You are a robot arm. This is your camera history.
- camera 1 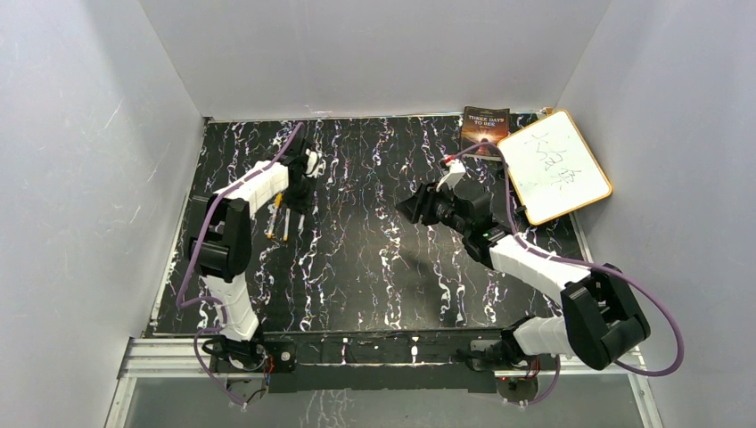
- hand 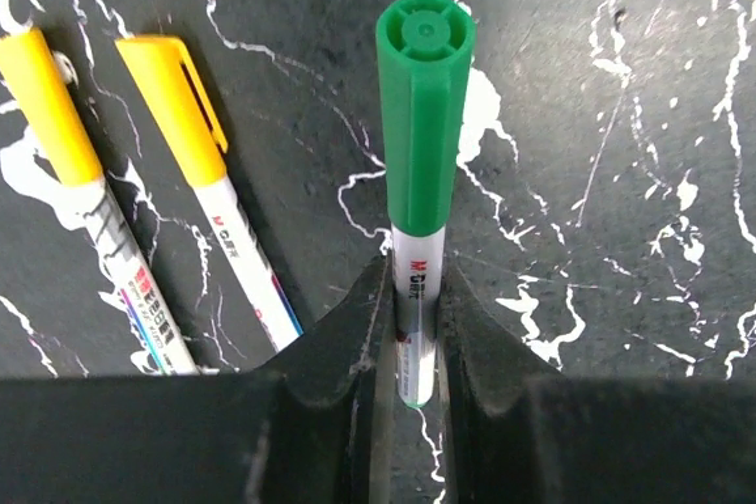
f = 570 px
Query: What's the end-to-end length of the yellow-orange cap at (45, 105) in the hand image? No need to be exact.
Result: 4 centimeters
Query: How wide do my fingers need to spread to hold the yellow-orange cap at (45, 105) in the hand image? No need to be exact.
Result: 1 centimeter
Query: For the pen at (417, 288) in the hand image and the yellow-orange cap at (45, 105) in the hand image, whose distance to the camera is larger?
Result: the yellow-orange cap
